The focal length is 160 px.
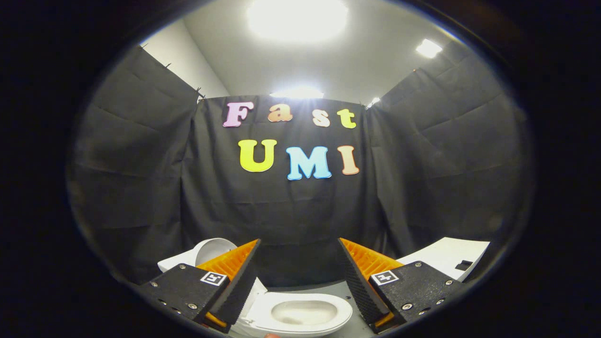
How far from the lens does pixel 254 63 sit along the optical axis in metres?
2.373

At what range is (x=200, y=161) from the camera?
1112 millimetres

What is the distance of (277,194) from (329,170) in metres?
0.468

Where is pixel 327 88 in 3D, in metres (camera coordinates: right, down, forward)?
(0.593, -2.080, 3.035)

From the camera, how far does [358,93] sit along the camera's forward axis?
9.943 feet

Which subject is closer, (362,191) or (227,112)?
(362,191)

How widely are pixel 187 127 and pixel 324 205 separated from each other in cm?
150.8

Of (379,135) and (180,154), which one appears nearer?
(180,154)

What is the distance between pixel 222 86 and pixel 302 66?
186.7cm

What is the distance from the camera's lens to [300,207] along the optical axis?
1.097 m

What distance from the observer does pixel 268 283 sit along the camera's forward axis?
0.921 meters

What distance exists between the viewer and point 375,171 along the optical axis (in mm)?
1212

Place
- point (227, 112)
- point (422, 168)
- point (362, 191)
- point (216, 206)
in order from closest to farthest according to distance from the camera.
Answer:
point (422, 168), point (216, 206), point (362, 191), point (227, 112)

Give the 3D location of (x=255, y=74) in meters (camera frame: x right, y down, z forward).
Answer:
(-0.989, -2.368, 2.703)

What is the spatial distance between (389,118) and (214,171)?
5.277ft

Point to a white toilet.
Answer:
(304, 315)

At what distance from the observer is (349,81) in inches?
106.70

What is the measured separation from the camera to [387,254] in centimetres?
86.1
